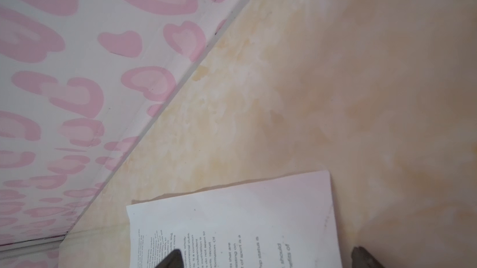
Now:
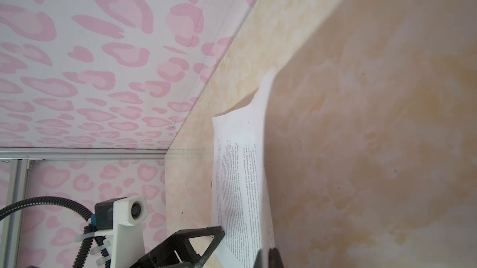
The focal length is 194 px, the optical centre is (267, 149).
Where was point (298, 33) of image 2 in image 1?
[180, 166]
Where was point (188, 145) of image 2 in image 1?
[89, 239]
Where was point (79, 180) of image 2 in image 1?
out of view
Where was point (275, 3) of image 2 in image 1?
[166, 134]
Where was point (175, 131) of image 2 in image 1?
[75, 215]
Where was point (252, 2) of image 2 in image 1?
[154, 116]
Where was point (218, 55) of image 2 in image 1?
[124, 149]
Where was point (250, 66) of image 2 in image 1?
[148, 178]
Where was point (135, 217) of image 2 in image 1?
out of view
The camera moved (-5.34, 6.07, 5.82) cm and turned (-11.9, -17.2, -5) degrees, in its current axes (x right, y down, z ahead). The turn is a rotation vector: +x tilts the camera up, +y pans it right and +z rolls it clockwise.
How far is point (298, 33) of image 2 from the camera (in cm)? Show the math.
In image 1: (180, 166)
Lens distortion: small, but non-square pixels can throw off triangulation
Estimated depth ≈ 16.7 cm
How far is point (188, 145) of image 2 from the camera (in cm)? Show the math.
In image 1: (89, 239)
Lens distortion: small, but non-square pixels can throw off triangulation
Estimated depth ≈ 46.4 cm
